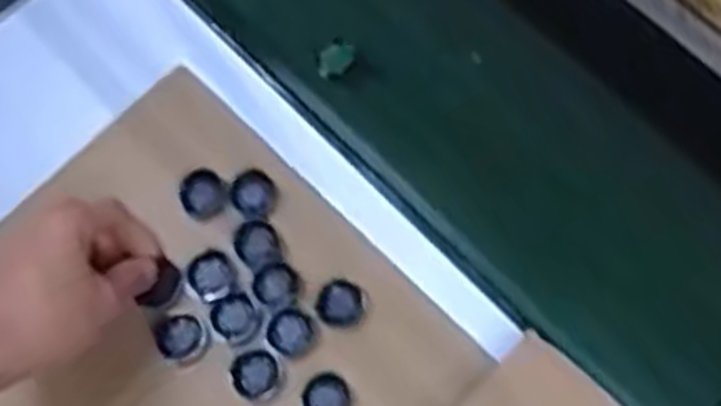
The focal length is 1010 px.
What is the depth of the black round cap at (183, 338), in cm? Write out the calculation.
Edges: (154, 337), (206, 337)
Real size ~ 3.3 cm
Size in pixels = 206 - 154 = 52 px
Depth = focal length * real size / size in pixels = 1010 * 3.3 / 52 = 64.1 cm
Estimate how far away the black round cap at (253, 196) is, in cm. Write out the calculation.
Edges: (253, 168), (253, 219)
Real size ~ 3.4 cm
Size in pixels = 219 - 168 = 51 px
Depth = focal length * real size / size in pixels = 1010 * 3.4 / 51 = 67.3 cm
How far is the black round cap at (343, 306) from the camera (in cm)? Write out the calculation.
Edges: (315, 305), (364, 305)
Real size ~ 3.1 cm
Size in pixels = 364 - 315 = 49 px
Depth = focal length * real size / size in pixels = 1010 * 3.1 / 49 = 63.9 cm
